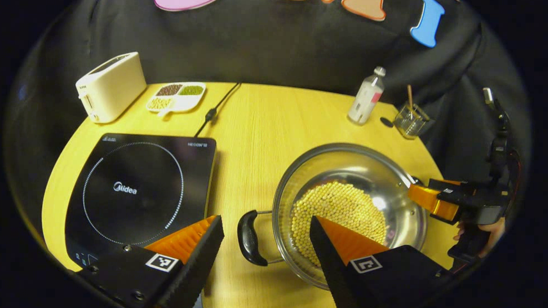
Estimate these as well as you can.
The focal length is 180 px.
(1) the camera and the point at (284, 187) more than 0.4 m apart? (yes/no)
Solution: No.
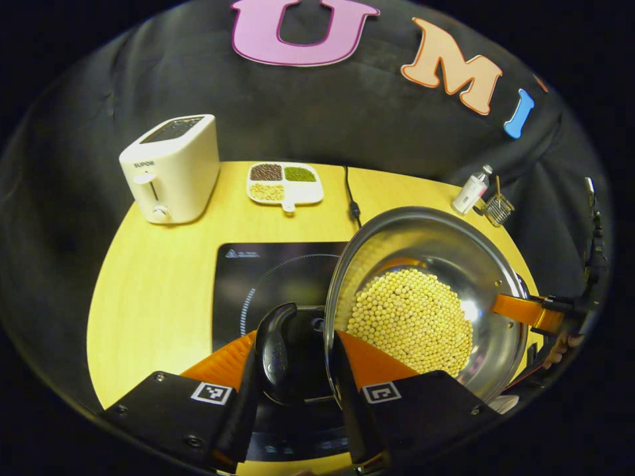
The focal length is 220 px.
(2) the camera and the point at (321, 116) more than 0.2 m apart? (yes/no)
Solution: Yes.
